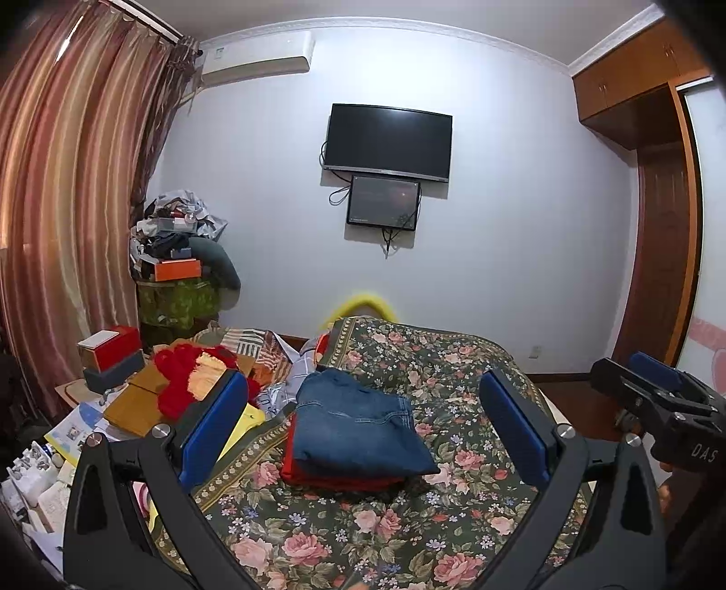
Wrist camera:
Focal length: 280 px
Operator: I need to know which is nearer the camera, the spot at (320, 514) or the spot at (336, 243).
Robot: It's the spot at (320, 514).
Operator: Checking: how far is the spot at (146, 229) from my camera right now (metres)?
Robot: I'd say 1.38 m.
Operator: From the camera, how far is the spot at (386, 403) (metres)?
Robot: Close to 0.54 m.
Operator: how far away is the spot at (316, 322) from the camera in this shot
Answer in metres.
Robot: It's about 1.79 m away.
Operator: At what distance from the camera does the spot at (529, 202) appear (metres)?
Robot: Maybe 1.53 m.
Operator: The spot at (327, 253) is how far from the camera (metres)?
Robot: 1.69 m or so.
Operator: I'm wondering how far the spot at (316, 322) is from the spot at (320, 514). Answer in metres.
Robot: I'd say 1.49 m.
